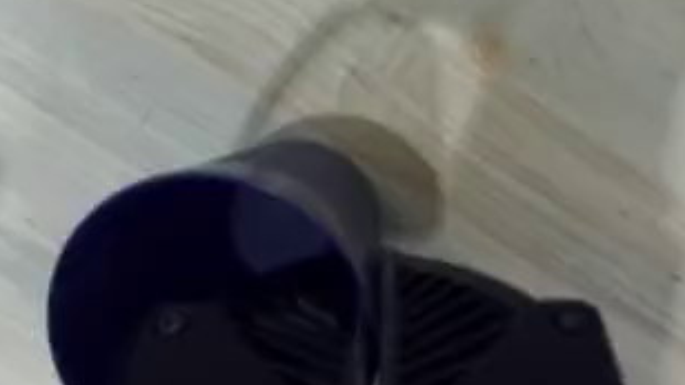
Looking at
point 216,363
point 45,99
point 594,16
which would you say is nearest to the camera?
point 216,363

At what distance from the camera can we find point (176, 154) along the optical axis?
0.285 m

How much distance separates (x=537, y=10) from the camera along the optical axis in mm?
255

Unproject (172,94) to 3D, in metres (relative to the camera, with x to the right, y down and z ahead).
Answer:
(-0.058, -0.033, 0.279)

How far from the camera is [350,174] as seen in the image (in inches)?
8.86

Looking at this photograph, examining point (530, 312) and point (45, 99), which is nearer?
point (530, 312)

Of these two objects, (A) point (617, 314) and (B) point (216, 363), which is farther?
(A) point (617, 314)

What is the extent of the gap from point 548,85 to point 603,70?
1.8 centimetres

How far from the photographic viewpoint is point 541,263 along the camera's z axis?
10.70 inches

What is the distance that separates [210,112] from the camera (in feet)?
0.912

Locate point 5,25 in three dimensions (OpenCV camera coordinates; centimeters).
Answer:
(-11.6, -5.7, 28.3)

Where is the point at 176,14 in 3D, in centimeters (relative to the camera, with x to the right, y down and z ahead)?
(-5.5, -5.9, 27.3)

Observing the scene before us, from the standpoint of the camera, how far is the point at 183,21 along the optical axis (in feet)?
0.895

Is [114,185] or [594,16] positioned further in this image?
[114,185]

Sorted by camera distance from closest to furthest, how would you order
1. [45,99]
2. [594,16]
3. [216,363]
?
[216,363] < [594,16] < [45,99]

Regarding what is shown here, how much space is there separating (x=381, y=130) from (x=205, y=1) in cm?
7.2

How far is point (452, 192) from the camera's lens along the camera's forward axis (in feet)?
0.890

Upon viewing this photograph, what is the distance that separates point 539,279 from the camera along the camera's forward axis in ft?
0.896

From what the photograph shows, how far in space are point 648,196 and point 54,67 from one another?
0.205m

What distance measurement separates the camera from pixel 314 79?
0.270m

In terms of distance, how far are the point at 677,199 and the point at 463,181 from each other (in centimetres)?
6.9

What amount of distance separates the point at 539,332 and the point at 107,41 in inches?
7.48

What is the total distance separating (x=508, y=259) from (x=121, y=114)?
0.465 feet
